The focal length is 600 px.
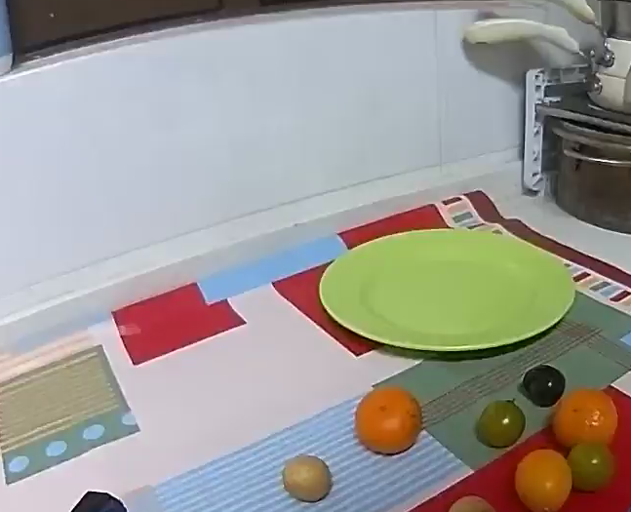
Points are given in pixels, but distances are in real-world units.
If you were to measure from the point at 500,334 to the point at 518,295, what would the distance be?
0.075 meters

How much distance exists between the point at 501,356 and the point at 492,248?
16.4 cm

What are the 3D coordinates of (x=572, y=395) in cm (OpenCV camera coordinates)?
(15.2, 8.1, 32.4)

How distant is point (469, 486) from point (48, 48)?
0.505m

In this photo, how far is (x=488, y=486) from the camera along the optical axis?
1.019 feet

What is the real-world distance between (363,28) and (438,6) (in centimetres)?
11.6

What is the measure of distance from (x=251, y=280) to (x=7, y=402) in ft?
0.822

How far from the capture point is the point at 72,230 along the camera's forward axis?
50.5 cm

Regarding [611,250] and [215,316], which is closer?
[215,316]

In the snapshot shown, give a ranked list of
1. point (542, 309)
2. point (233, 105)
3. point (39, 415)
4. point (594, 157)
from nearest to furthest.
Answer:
point (39, 415)
point (542, 309)
point (233, 105)
point (594, 157)

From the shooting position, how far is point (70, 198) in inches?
19.53

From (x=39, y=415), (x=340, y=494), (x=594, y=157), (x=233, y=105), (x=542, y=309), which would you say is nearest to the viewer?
(x=340, y=494)

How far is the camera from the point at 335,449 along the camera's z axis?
1.170 feet

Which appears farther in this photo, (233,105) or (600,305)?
(233,105)

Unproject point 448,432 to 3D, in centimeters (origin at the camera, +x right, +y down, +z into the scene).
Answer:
(8.3, 11.0, 35.8)

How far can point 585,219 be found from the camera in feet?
2.105

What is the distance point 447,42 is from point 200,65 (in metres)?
0.281

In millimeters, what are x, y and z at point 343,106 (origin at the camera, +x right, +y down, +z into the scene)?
(27, -153, 600)

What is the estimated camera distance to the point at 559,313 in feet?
1.431

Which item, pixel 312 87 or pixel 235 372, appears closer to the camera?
pixel 235 372

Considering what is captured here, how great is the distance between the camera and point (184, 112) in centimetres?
52.2

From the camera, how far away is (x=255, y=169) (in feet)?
1.888

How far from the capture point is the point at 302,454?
0.323 meters
